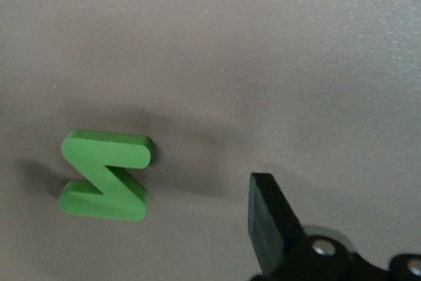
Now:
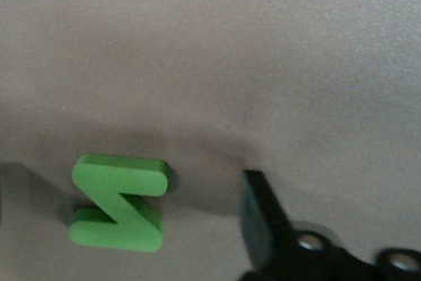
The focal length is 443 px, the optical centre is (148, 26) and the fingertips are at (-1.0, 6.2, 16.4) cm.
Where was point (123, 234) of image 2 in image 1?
[109, 205]
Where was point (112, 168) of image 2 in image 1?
[98, 143]
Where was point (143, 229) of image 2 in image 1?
[128, 200]
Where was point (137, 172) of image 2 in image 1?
[121, 146]
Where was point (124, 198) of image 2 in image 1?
[110, 170]
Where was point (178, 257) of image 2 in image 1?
[160, 227]
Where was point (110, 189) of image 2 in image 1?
[97, 162]
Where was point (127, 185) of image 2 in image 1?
[112, 158]
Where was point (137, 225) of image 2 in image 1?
[122, 196]
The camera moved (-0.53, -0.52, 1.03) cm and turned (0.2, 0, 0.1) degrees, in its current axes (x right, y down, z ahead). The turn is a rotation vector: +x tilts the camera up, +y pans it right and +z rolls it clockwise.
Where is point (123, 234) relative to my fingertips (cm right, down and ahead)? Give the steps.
Match in image 1: (109, 205)
Lens distortion: small
With the camera's turn undone = (109, 205) rotated by (-0.2, 0, -0.1) degrees = (109, 207)
Disparity in y = 207 − 234 = -27 px
Pixels from centre = 207 − 26 = 181 px
Depth = (focal length × move down − pixels from centre × move ahead) / disparity = (443 × (-0.52) − 181 × 1.03) / (-27) = (-230.36 − 186.43) / (-27) = -416.79 / (-27) = 15.4 cm
Right of the camera = (x − centre x) × depth / focal length = (123 − 148) × 15.4 / 443 = -0.9 cm
Down from the camera = (y − centre y) × depth / focal length = (234 − 26) × 15.4 / 443 = 7.2 cm
From the fingertips = (right, down, depth) − fingertips = (-0.9, 7.2, 15.4) − (-1.0, 6.2, 16.4) = (0.1, 1.0, -1.0) cm
Between the fingers? maybe
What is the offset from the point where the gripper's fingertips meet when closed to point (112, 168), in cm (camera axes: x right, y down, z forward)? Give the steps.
Match in image 1: (98, 143)
Lens distortion: small
With the camera's turn undone = (98, 143) rotated by (-0.2, 0, -0.1) degrees = (98, 145)
Disparity in y = 145 − 168 = -23 px
Pixels from centre = 145 − 26 = 119 px
Depth = (focal length × move down − pixels from centre × move ahead) / disparity = (443 × (-0.52) − 119 × 1.03) / (-23) = (-230.36 − 122.57) / (-23) = -352.93 / (-23) = 15.3 cm
Right of the camera = (x − centre x) × depth / focal length = (112 − 148) × 15.3 / 443 = -1.2 cm
Down from the camera = (y − centre y) × depth / focal length = (168 − 26) × 15.3 / 443 = 4.9 cm
From the fingertips = (right, down, depth) − fingertips = (-1.2, 4.9, 15.3) − (-1.0, 6.2, 16.4) = (-0.2, -1.3, -1.1) cm
Between the fingers? maybe
